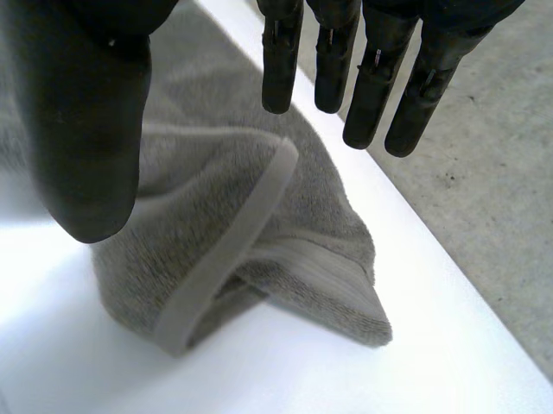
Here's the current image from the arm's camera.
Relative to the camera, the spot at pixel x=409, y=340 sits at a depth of 34.2cm.
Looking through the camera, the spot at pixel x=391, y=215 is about 50.2cm away.
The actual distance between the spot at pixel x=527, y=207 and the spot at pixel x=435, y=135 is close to 15.9cm.
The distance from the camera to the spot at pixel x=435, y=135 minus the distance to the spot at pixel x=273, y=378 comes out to 29.2cm.
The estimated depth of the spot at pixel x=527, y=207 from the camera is 46.7cm.
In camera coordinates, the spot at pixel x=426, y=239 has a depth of 52.2cm.
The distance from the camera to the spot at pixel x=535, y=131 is 44.6cm.
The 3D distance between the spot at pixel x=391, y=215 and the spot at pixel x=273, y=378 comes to 34.0cm.
